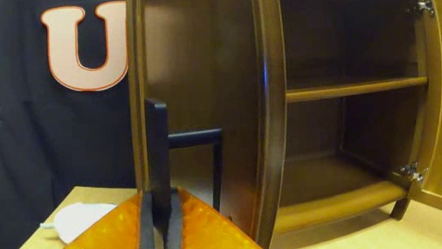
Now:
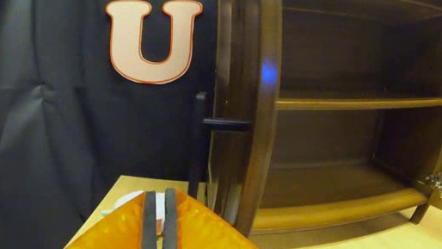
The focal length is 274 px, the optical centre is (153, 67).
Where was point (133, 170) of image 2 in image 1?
[85, 180]
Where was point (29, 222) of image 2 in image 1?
out of view
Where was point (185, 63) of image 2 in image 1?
[123, 66]
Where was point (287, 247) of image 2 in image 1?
out of view
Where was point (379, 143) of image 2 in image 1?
[345, 133]
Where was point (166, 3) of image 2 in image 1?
[98, 6]
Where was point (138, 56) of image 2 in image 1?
[76, 63]
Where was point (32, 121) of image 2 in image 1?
out of view
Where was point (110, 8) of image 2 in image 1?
[45, 17]
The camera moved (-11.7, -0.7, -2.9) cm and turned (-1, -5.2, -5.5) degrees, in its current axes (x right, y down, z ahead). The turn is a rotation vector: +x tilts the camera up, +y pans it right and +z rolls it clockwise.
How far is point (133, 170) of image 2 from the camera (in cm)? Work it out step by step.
Same point in image 1: (85, 180)
Lens distortion: too large to triangulate
Depth by eye ≈ 96.8 cm
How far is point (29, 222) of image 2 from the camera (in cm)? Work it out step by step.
Same point in image 1: out of view, so can't triangulate
Depth by eye ≈ 75.2 cm
